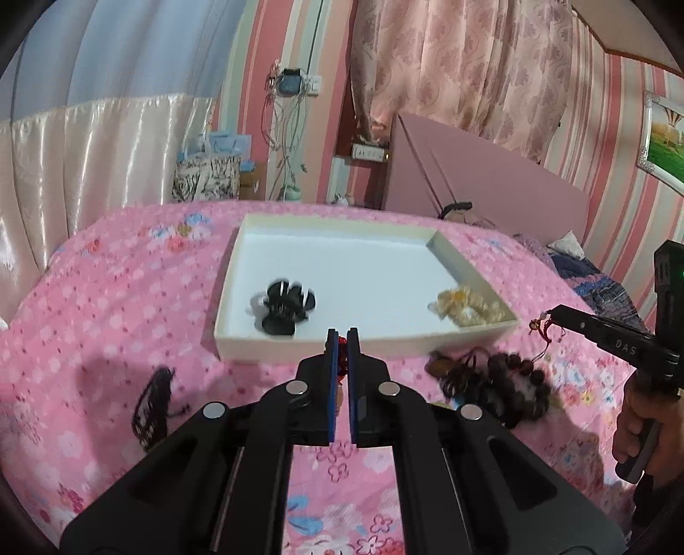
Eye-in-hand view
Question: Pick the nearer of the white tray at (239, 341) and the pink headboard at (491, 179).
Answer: the white tray

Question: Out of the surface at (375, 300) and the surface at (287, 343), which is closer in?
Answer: the surface at (287, 343)

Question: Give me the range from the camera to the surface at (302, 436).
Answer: 6.4 centimeters

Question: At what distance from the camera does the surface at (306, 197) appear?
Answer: 118.9 centimeters

